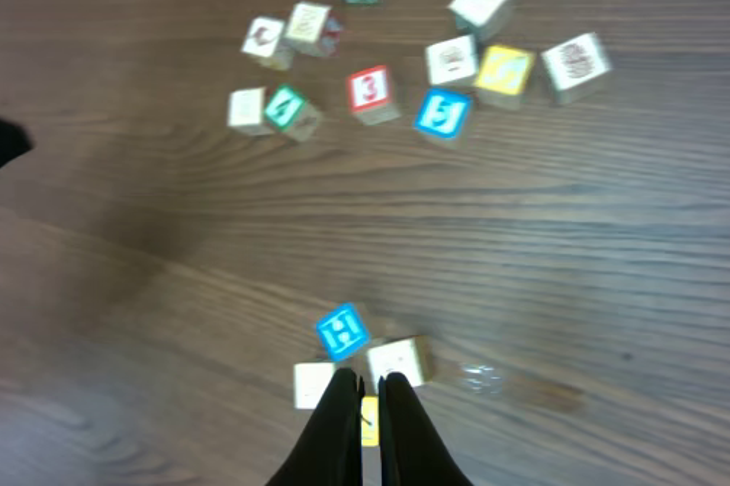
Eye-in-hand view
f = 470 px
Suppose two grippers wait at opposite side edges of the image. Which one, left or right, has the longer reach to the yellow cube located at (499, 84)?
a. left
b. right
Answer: a
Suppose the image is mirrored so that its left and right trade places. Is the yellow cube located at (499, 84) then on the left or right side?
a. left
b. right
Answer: a
